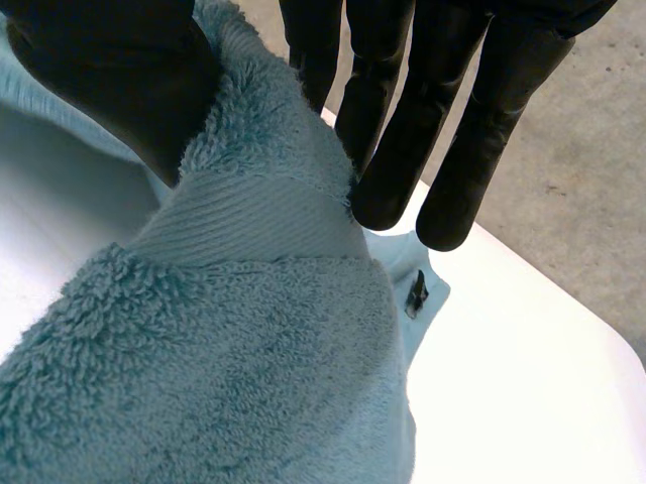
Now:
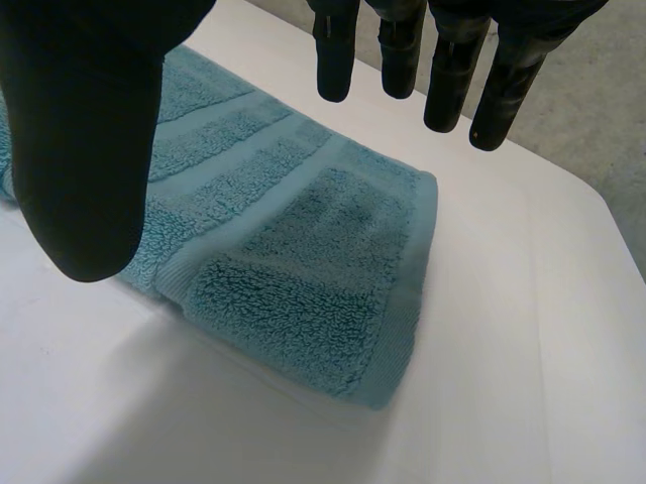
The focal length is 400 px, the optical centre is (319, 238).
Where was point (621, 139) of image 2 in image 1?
out of view
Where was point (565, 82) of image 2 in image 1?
[613, 242]
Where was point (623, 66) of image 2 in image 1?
out of view
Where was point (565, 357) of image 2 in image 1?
out of view
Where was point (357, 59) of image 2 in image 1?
[421, 181]
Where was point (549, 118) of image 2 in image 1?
[593, 270]
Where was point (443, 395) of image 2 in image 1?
out of view
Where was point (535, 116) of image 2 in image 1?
[580, 265]
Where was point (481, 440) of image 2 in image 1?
out of view
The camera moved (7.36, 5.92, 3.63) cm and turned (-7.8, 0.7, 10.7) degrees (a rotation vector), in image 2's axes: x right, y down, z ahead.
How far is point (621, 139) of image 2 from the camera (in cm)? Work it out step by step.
In image 1: out of view, so can't triangulate
Depth by eye ≈ 52.5 cm
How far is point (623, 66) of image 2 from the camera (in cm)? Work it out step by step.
In image 1: out of view, so can't triangulate
Depth by eye ≈ 48.8 cm
